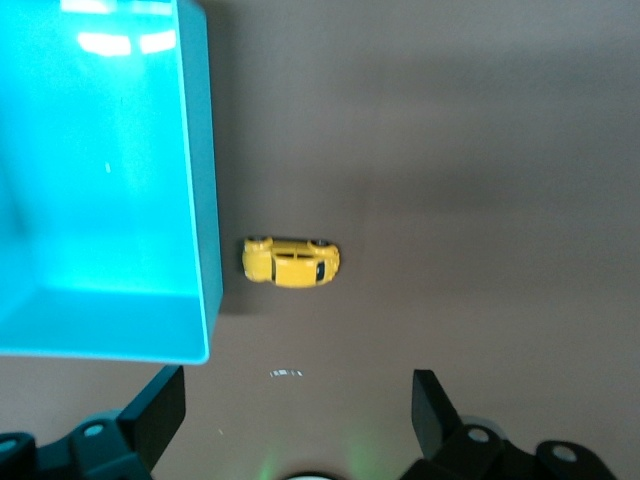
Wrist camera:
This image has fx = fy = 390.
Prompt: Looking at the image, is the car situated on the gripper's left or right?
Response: Left, that's it.

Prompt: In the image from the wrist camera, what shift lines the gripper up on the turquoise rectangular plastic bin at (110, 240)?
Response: Approximately 9.0 inches to the left and 1.7 inches up.

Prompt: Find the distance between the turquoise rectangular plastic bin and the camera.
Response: Roughly 17.0 inches.

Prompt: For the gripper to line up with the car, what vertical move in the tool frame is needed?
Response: About 0.9 inches up.

